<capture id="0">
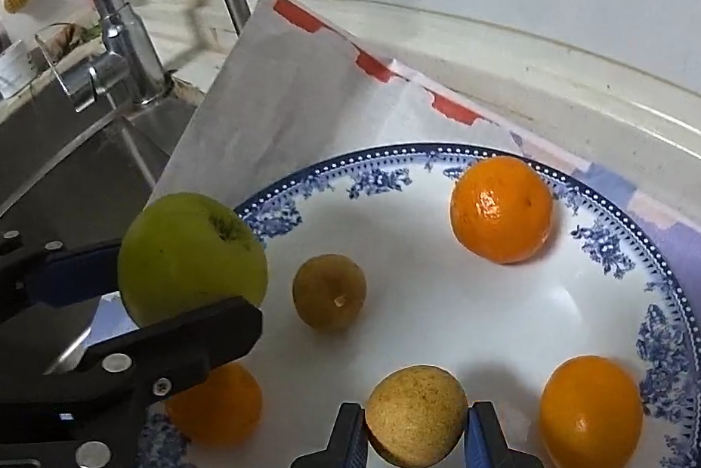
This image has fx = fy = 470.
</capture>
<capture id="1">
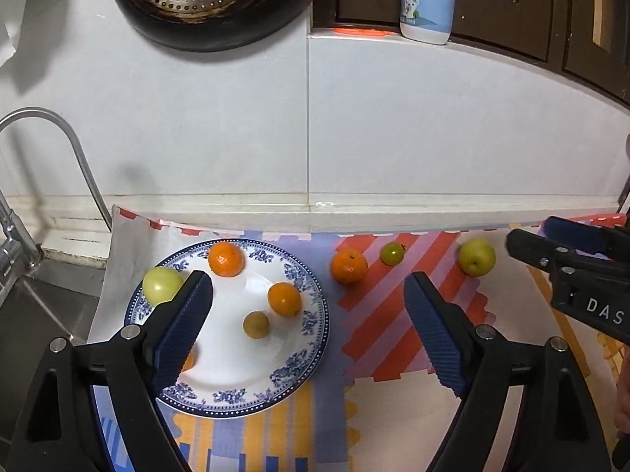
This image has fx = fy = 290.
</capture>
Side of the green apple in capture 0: left.
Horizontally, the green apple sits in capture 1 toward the right.
